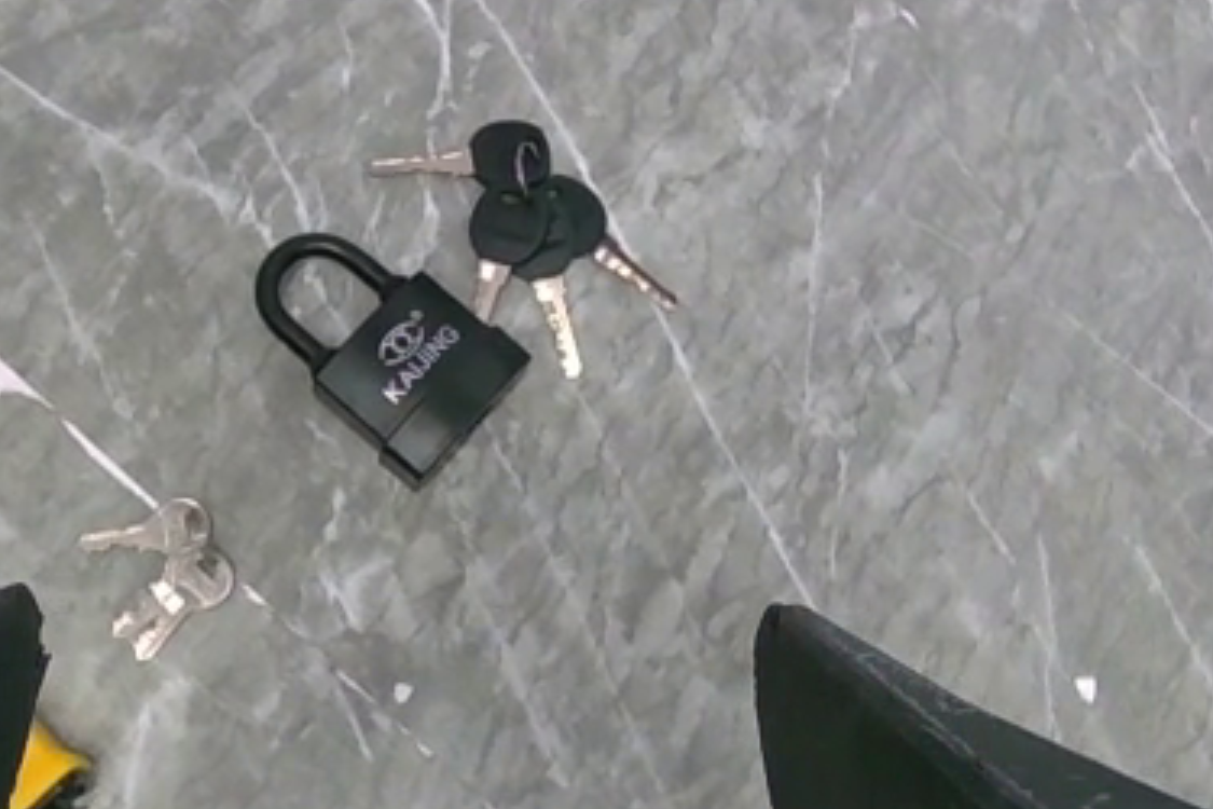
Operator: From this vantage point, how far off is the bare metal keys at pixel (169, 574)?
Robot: 39.7 centimeters
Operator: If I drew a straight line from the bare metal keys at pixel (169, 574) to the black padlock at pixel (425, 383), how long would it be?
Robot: 10.0 centimeters
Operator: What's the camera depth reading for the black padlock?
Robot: 39.9 centimeters
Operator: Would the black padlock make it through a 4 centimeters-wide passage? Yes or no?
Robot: no
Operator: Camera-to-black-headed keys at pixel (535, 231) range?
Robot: 43.1 centimeters
